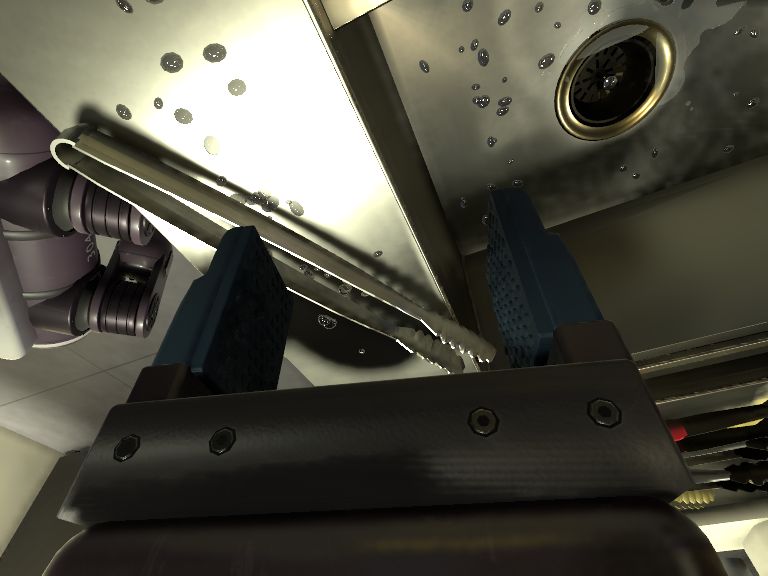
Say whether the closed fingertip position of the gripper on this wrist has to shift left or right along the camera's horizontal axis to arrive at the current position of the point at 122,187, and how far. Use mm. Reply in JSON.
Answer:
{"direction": "left", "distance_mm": 134}

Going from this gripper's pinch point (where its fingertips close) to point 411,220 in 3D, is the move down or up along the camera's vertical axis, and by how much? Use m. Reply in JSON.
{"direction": "up", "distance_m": 0.029}

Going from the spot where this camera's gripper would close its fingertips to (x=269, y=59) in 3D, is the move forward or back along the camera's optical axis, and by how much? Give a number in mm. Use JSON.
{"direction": "forward", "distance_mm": 43}

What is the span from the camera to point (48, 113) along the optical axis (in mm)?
188

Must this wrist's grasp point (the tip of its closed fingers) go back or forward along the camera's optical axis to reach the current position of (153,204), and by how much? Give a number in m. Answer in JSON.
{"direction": "forward", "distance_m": 0.079}

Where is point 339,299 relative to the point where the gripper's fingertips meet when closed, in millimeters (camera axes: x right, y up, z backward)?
(-29, -19, -135)

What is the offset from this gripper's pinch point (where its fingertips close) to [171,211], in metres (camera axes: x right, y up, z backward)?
(-0.115, 0.031, -0.085)

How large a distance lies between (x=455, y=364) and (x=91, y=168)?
0.26 metres

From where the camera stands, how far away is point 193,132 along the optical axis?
195mm

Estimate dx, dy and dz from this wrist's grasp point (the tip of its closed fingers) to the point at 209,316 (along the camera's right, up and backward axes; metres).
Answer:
(-0.042, -0.019, 0.034)

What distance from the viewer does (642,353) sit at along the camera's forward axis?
368 mm

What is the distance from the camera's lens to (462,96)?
40.9 centimetres

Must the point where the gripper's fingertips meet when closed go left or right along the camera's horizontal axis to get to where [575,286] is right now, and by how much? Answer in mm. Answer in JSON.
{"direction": "right", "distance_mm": 42}

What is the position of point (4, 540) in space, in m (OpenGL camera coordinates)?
(-1.791, -1.192, -1.845)

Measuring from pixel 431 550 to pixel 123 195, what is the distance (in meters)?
0.22

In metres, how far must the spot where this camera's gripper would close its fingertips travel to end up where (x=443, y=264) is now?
0.21

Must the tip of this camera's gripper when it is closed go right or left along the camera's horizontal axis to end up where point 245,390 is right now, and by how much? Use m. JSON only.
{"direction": "left", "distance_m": 0.035}

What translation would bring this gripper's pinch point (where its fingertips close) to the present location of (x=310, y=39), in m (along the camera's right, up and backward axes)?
(-0.030, 0.096, -0.038)

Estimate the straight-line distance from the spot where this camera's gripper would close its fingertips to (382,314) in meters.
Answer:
0.16
